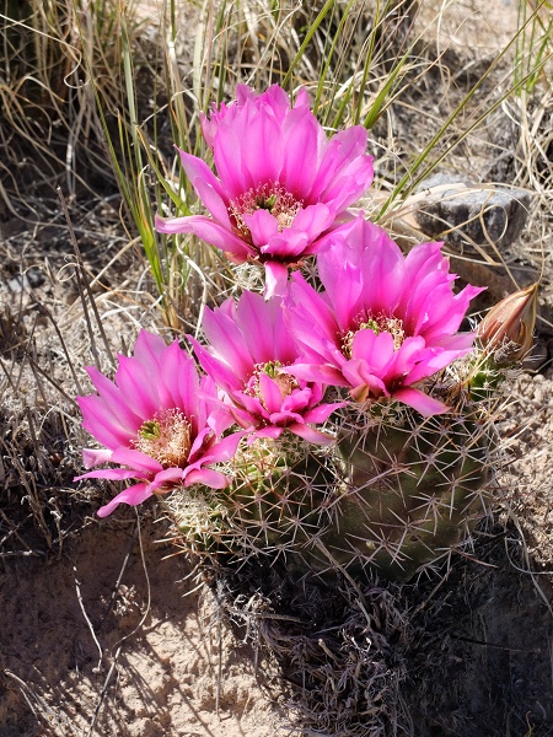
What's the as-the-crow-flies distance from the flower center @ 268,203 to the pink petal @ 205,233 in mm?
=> 34
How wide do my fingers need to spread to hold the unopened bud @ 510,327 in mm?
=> 20
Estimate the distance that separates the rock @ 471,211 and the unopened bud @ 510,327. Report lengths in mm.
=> 186
